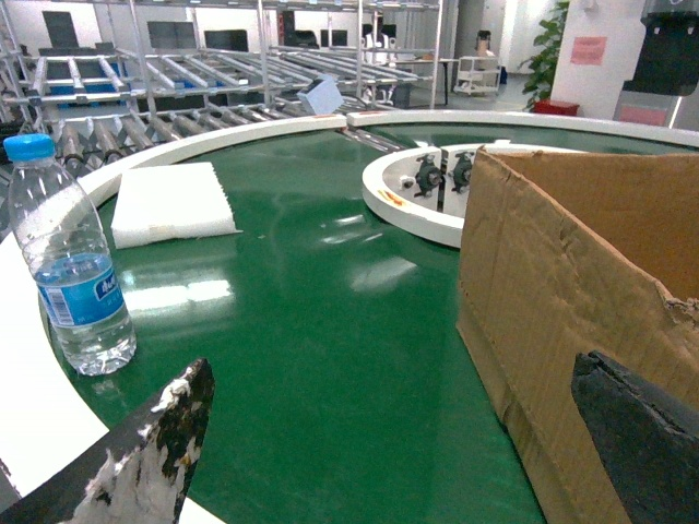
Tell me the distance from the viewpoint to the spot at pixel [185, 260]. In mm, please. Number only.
632
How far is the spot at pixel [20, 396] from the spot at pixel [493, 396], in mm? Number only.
389
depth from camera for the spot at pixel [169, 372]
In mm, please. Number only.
426
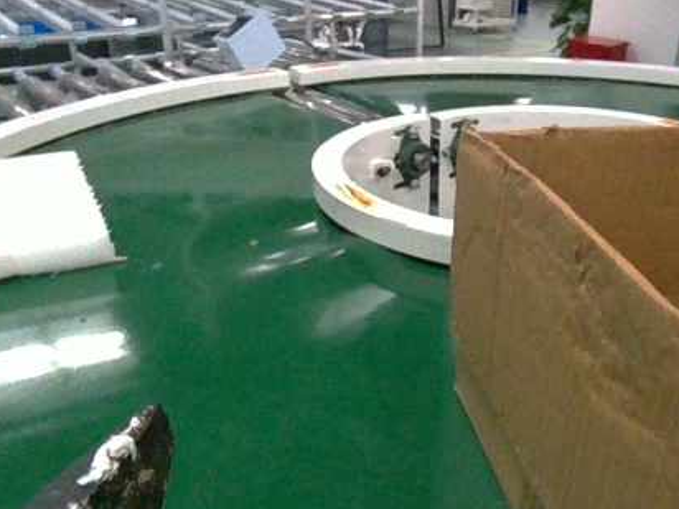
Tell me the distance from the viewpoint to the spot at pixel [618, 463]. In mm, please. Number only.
234
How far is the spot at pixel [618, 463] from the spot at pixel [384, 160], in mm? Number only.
845
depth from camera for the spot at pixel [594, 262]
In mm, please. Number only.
246
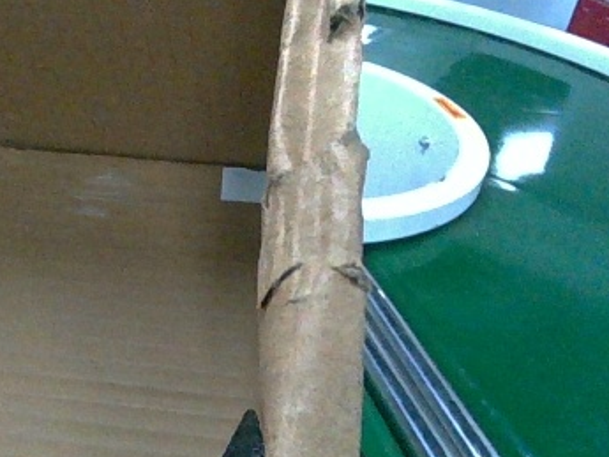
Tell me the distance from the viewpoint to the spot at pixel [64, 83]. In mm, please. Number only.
277
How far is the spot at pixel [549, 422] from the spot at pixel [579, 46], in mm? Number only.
1079
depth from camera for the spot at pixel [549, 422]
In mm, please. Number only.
622
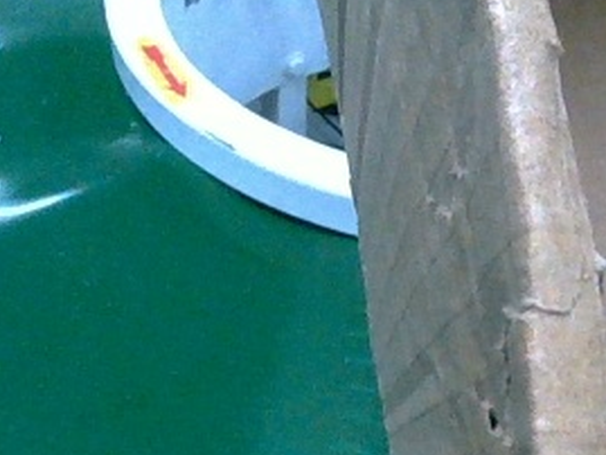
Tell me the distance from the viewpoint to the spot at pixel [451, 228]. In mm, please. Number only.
97
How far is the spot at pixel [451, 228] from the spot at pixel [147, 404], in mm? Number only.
452
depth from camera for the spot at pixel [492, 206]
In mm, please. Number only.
82
